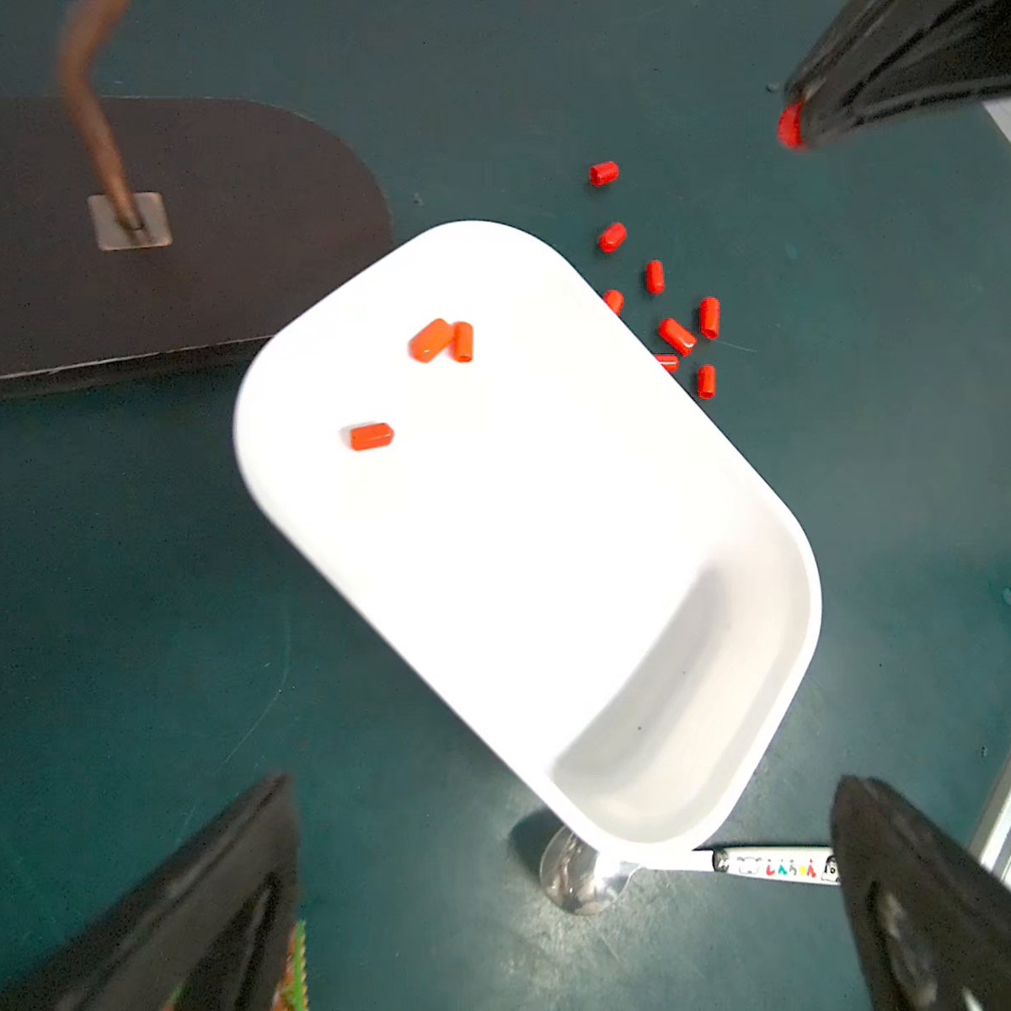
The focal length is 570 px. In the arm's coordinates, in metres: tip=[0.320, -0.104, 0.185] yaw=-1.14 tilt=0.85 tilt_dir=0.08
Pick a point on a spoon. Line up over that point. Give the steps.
Spoon: at (580, 875)
Spot straight below the gripper: (434, 738)
Error right in the picture ~ 0.060 m
Error up in the picture ~ -0.051 m
Picture right, in the arm's axes = (cos(yaw), sin(yaw)) = (cos(-1.14), sin(-1.14)) = (0.418, -0.909)
Picture up, in the arm's axes = (-sin(yaw), cos(yaw)) = (0.909, 0.418)
Move = error right * picture right + error up * picture up = 0.060 * (0.418, -0.909) + (-0.051) * (0.909, 0.418) = (-0.021, -0.076) m
Target = tip + move = (0.320, -0.104) + (-0.021, -0.076) = (0.299, -0.180) m
Length of the move = sqrt((-0.021)**2 + (-0.076)**2) = 0.079 m
Lined up already (within 0.02 m)? 0.079 >= 0.02, so no
